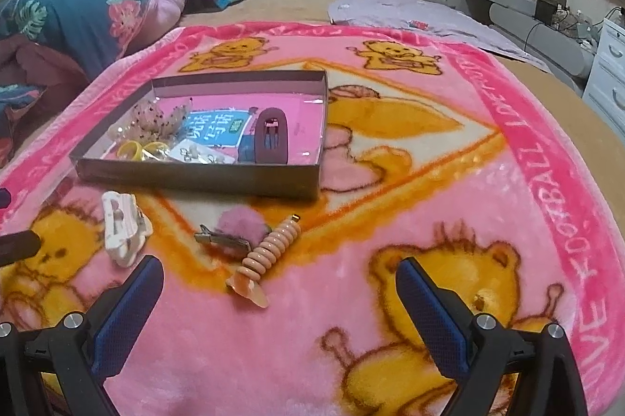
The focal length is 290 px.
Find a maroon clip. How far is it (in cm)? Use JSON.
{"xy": [270, 139], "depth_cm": 28.5}
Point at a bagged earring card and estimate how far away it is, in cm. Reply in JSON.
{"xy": [217, 118], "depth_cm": 38.0}
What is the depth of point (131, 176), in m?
0.283
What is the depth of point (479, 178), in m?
0.268
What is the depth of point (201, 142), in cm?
34.8
